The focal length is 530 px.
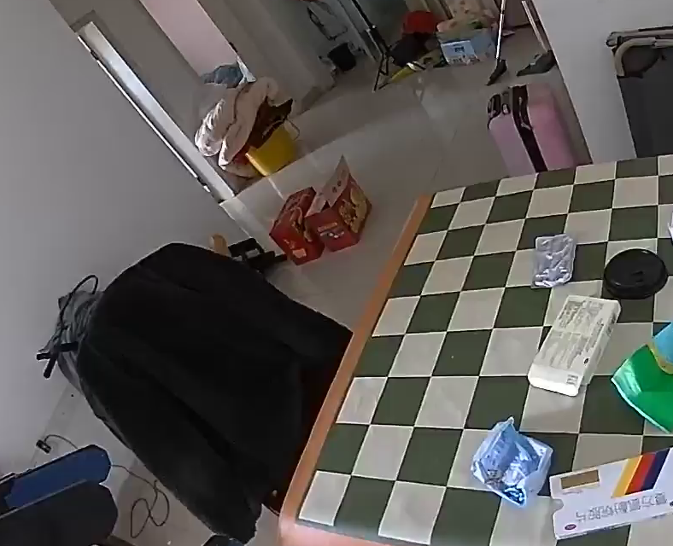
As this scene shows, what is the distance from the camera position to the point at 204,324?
126.0 centimetres

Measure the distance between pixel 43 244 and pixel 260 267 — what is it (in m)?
1.218

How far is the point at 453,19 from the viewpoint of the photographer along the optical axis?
150.39 inches

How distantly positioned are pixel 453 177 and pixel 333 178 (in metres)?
0.577

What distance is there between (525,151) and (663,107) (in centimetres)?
53.4

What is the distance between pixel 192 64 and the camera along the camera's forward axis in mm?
4536

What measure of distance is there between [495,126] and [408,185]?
1.041 meters

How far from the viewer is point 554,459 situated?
51.4 centimetres

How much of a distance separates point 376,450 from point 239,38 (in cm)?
474.1

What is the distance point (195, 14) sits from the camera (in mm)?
4302

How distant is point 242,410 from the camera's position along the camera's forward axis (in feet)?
4.000

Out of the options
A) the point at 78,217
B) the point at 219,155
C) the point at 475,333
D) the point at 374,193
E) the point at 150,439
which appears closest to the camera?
the point at 475,333

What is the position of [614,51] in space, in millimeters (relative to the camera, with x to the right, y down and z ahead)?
(706, -660, 1231)

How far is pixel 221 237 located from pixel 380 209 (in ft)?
2.718

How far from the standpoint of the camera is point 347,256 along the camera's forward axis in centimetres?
254.8

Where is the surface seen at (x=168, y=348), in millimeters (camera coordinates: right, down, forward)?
(-403, 159, 1202)

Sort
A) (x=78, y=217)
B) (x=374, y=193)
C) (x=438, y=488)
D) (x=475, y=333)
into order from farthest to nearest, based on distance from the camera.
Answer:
(x=374, y=193)
(x=78, y=217)
(x=475, y=333)
(x=438, y=488)

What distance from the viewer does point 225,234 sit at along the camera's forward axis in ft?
9.901

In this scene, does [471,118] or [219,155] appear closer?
[471,118]

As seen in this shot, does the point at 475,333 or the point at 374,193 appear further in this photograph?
the point at 374,193

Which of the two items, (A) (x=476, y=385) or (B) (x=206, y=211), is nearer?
(A) (x=476, y=385)

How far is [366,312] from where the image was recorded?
0.902m

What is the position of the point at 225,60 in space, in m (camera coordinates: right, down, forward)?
(-1.125, -2.011, 4.611)
